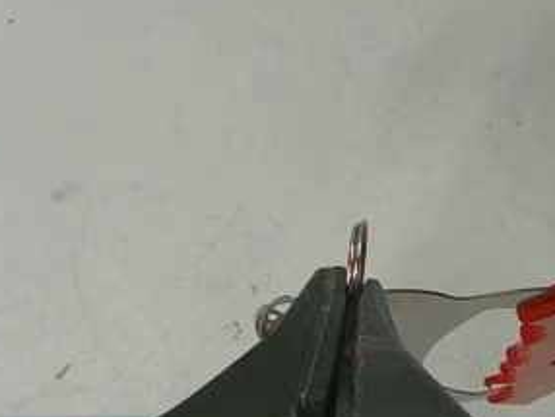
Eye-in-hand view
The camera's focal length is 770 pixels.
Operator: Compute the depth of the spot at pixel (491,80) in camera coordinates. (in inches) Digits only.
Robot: 19.0
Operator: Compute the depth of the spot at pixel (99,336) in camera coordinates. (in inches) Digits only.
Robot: 19.2
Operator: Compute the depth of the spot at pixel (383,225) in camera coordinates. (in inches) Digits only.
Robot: 18.1
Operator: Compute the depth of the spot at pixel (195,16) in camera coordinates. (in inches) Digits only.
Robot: 23.1
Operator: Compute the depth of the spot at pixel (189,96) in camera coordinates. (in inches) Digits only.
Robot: 21.8
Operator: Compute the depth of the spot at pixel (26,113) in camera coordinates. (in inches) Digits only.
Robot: 23.4
